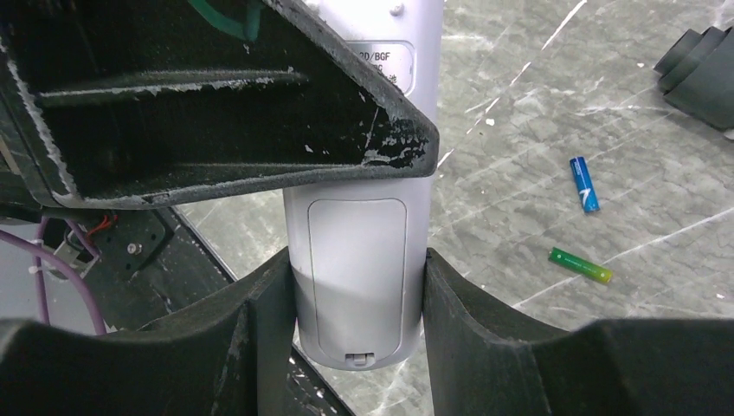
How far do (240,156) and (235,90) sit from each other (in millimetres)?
15

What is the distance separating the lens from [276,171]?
0.09 meters

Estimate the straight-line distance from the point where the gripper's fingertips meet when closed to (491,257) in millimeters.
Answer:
179

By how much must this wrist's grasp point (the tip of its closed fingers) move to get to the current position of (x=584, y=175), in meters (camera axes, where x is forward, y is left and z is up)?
(0.132, -0.165, 0.042)

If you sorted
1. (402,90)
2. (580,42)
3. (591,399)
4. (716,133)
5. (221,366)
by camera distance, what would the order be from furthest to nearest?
(580,42)
(716,133)
(402,90)
(221,366)
(591,399)

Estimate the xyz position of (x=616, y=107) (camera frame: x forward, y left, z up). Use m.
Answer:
(0.293, -0.191, 0.078)

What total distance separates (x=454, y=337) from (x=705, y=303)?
0.28 metres

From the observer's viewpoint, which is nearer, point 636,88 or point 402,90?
point 402,90

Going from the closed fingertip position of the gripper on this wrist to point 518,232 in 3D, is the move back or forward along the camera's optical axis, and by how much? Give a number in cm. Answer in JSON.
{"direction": "forward", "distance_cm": 14.6}

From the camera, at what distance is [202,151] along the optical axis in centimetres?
8.5

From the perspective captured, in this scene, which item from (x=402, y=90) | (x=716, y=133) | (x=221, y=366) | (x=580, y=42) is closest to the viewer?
(x=221, y=366)

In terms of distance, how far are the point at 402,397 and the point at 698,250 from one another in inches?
9.49

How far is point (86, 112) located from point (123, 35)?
0.02 meters

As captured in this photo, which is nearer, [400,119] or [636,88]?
[400,119]

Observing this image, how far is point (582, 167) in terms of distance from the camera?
0.28 meters

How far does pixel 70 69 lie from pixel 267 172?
0.04 metres

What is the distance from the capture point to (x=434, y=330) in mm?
101

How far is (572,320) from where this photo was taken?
0.28 m

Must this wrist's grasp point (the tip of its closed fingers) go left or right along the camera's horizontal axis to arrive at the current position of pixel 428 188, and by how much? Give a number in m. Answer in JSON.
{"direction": "right", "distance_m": 0.021}

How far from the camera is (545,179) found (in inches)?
11.69

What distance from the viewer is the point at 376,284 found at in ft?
0.37

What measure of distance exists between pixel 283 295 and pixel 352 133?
54mm

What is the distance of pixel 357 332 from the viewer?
11.9 centimetres

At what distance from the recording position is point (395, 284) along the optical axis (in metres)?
0.12

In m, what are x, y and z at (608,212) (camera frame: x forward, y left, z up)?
(0.282, -0.178, -0.005)

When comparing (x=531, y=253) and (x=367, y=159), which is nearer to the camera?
(x=367, y=159)

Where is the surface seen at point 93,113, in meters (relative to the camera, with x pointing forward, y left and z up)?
(0.076, 0.057, 0.019)
